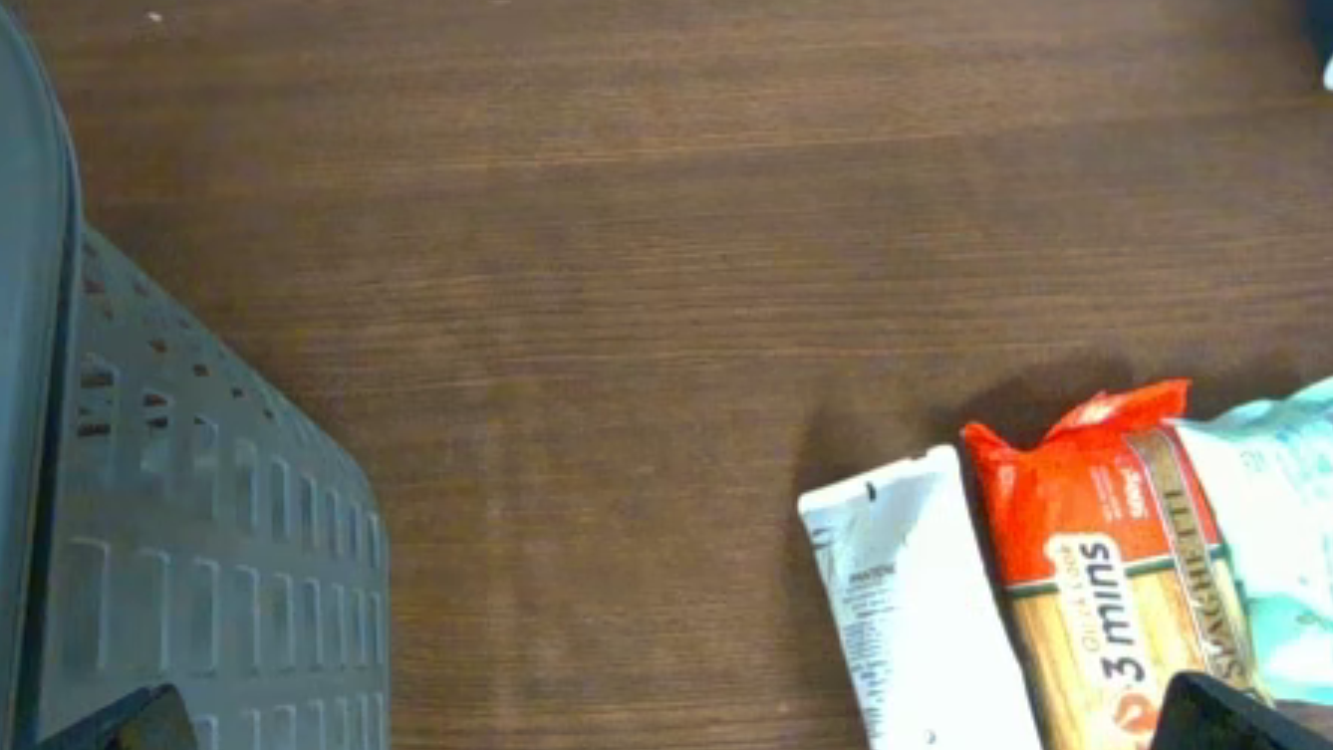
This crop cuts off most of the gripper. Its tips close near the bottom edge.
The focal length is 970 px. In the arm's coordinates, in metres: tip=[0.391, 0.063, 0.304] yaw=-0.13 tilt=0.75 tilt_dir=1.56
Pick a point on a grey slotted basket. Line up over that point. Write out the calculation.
Grey slotted basket: pixel (52, 521)
Going straight down, the gripper lands at: (759, 691)
Gap right in the image: about -0.101 m
Gap up in the image: about 0.026 m
Image right, in the arm's axes = (cos(yaw), sin(yaw)) = (cos(-0.13), sin(-0.13)) = (0.992, -0.130)
Image up, in the arm's axes = (-sin(yaw), cos(yaw)) = (0.130, 0.992)
Move = gap right * image right + gap up * image up = -0.101 * (0.992, -0.130) + 0.026 * (0.130, 0.992) = (-0.097, 0.039) m
New position = tip + move = (0.391, 0.063) + (-0.097, 0.039) = (0.294, 0.102) m
Length of the move = sqrt((-0.097)^2 + 0.039^2) = 0.105 m
Lined up already (within 0.02 m)? 0.105 >= 0.02, so no
